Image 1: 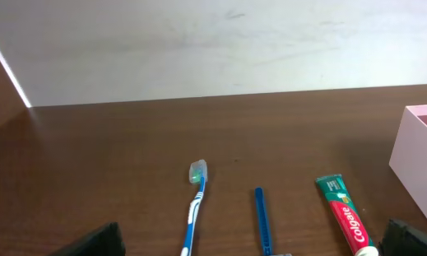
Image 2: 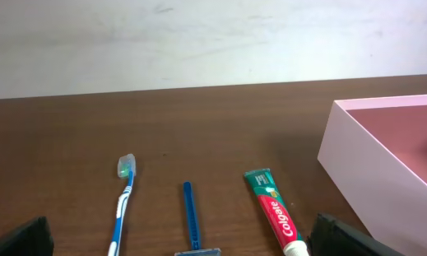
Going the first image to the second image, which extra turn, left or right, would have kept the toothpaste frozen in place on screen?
left
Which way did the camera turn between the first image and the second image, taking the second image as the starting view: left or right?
left
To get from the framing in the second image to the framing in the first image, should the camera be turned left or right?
left
